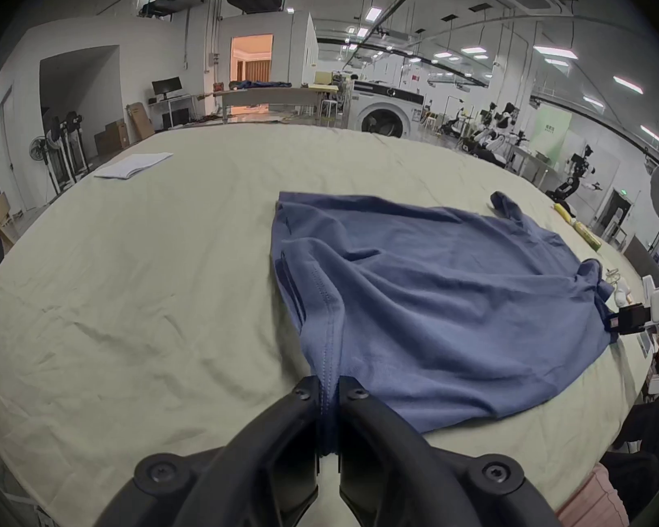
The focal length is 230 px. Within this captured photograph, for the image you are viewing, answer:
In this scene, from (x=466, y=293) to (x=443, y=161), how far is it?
2.149 feet

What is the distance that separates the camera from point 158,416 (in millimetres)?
105

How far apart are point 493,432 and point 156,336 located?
0.272 metres

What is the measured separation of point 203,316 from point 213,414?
83 mm

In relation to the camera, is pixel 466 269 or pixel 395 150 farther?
pixel 395 150

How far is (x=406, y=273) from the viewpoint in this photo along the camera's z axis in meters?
0.209

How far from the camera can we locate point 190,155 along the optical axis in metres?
0.471

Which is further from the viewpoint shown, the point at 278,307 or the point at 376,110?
the point at 376,110

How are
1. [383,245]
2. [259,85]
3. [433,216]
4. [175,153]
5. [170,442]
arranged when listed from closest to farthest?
1. [170,442]
2. [383,245]
3. [433,216]
4. [175,153]
5. [259,85]

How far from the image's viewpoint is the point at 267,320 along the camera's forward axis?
0.180 meters

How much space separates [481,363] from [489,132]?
5.830 m

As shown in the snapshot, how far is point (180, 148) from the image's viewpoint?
52.3cm

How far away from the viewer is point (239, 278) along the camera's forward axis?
20.8cm

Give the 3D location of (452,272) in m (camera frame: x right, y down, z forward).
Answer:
(0.126, 0.008, 0.214)

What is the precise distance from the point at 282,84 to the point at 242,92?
1.032ft

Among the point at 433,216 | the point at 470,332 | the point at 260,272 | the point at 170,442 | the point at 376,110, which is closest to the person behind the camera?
the point at 170,442

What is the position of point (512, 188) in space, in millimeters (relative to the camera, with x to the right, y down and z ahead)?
(698, -303, 672)

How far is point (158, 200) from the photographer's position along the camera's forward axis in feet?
0.979

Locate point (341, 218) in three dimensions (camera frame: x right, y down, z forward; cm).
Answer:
(1.6, -5.9, 29.9)

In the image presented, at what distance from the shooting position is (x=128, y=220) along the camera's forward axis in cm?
25.6

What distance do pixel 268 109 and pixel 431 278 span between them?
7073 millimetres

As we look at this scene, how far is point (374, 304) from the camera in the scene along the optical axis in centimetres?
15.4
